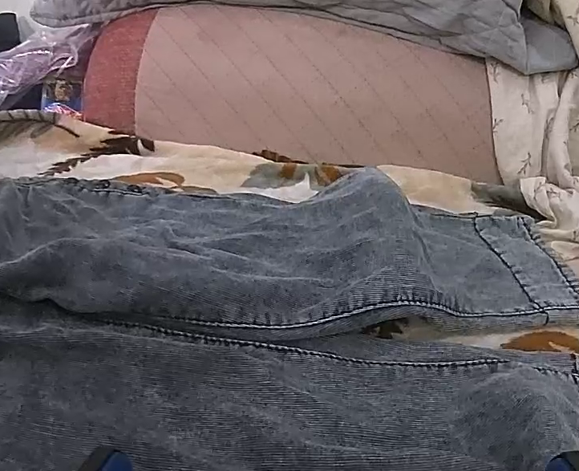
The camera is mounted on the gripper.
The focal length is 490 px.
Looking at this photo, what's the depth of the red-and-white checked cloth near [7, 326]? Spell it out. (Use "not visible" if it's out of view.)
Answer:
not visible
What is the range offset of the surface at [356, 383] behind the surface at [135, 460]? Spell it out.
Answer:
six centimetres
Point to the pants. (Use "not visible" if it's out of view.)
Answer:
[286, 448]
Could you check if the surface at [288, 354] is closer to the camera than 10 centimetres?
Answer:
no
